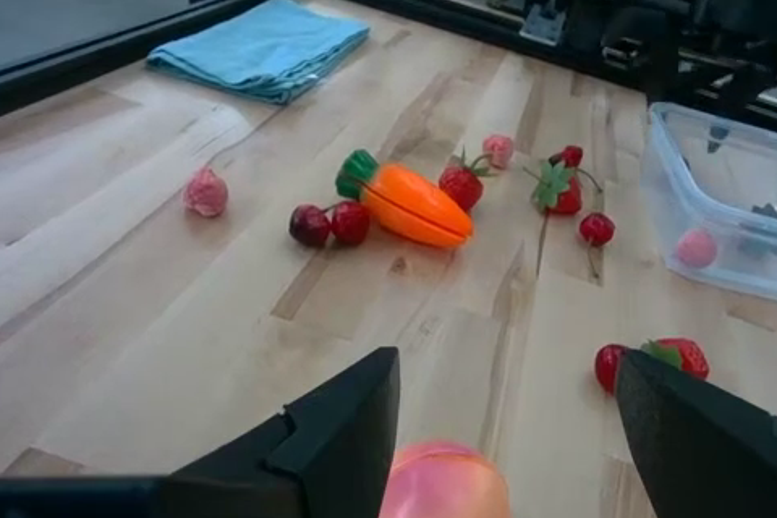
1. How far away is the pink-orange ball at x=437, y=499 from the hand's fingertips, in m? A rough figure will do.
0.10
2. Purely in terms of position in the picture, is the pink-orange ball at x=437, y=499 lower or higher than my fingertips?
lower
